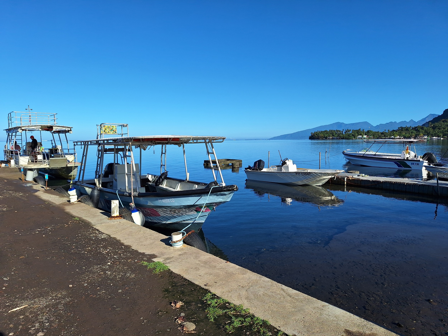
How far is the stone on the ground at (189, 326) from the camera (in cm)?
376.0
